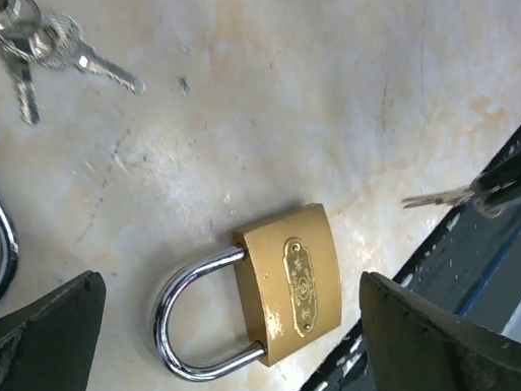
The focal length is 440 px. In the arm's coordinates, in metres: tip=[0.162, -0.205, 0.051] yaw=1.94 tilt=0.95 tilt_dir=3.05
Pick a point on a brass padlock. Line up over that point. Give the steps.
Brass padlock: at (282, 257)
Where the gripper would land: (180, 268)
Error right in the image ≈ 0.048 m
Error up in the image ≈ 0.003 m
Image right, in the arm's axes = (cos(yaw), sin(yaw)) = (cos(1.94), sin(1.94)) = (-0.361, 0.933)
Image up, in the arm's axes = (-sin(yaw), cos(yaw)) = (-0.933, -0.361)
Move = error right × image right + error up × image up = 0.048 × (-0.361, 0.933) + 0.003 × (-0.933, -0.361) = (-0.020, 0.044) m
Goal = tip + move = (0.162, -0.205) + (-0.020, 0.044) = (0.142, -0.161) m
Distance to move = √((-0.020)² + 0.044²) = 0.048 m
Lined up before moving (within 0.02 m)? 0.048 ≥ 0.02, so no
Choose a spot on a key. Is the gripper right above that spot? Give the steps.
Key: at (61, 49)
Where the gripper would land: (180, 268)
Error right in the image ≈ -0.045 m
Error up in the image ≈ 0.082 m
Image right, in the arm's axes = (cos(yaw), sin(yaw)) = (cos(1.94), sin(1.94)) = (-0.361, 0.933)
Image up, in the arm's axes = (-sin(yaw), cos(yaw)) = (-0.933, -0.361)
Move = error right × image right + error up × image up = -0.045 × (-0.361, 0.933) + 0.082 × (-0.933, -0.361) = (-0.060, -0.072) m
Goal = tip + move = (0.162, -0.205) + (-0.060, -0.072) = (0.102, -0.277) m
Distance to move = √((-0.060)² + (-0.072)²) = 0.094 m
Lined up (within 0.02 m)? 0.094 ≥ 0.02, so no
